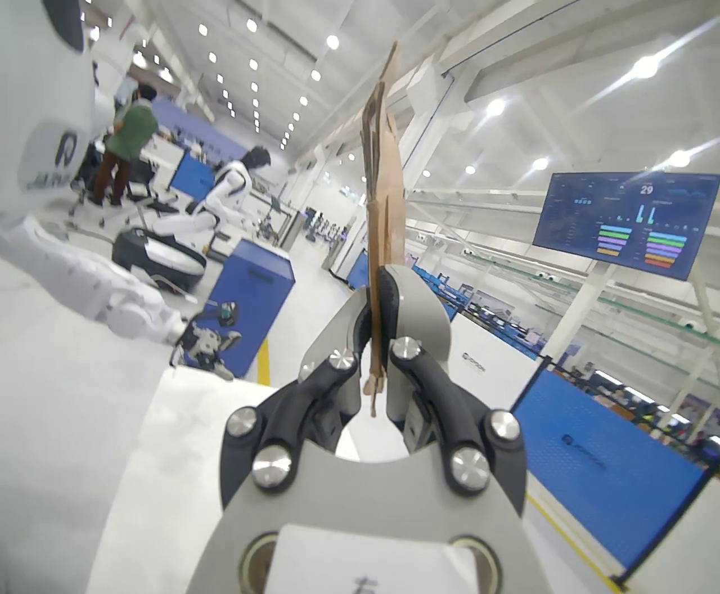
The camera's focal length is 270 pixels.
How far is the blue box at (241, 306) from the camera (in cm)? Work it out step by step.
True size ≈ 40.1 cm
Opposite edges: (212, 291), (272, 323)
Apparent size = √((272 − 212)² + (323 − 291)²) = 68 px
Depth = focal length × true size / apparent size = 270 × 40.1 / 68 = 159.2 cm
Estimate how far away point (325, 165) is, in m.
7.26
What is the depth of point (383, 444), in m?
2.17
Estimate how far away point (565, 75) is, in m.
3.28
